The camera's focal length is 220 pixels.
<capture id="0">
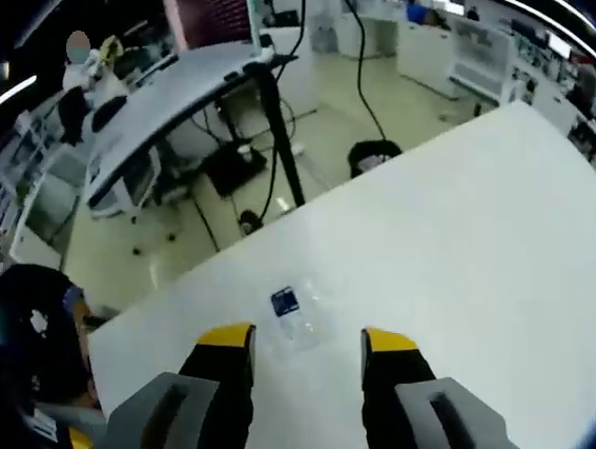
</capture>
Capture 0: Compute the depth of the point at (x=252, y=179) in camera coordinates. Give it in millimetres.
About 1378 mm.

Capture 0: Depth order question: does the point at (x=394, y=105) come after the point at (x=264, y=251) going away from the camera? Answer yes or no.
Yes.

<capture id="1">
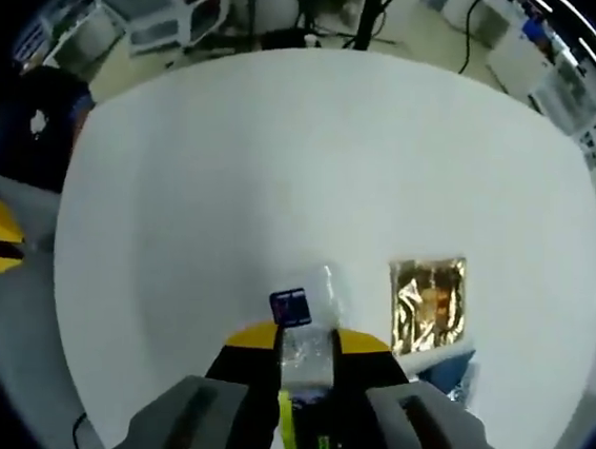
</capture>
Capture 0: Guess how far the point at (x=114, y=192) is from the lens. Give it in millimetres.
About 819 mm.

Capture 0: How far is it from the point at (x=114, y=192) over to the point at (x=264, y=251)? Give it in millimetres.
About 1081 mm.

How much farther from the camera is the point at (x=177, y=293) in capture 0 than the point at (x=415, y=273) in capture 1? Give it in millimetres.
76 mm.

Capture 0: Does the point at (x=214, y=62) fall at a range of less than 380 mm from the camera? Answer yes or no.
Yes.

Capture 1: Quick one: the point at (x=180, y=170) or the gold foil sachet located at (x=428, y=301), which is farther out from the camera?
The point at (x=180, y=170).

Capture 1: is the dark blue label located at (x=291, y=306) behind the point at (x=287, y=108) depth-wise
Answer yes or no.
No.

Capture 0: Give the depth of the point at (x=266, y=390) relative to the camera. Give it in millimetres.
About 143 mm.

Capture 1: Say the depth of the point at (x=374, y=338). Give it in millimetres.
About 91 mm.

